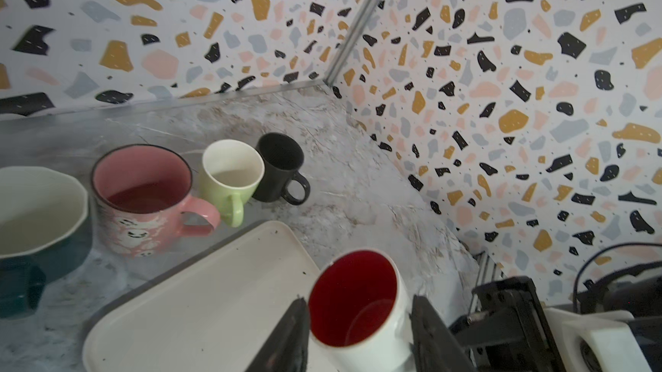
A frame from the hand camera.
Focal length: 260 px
Depth estimate for the pink mug, please. Give it in centimetres. Roughly is fine. -> 31
how long the pink mug is (centimetres)? Roughly is fine. -> 13
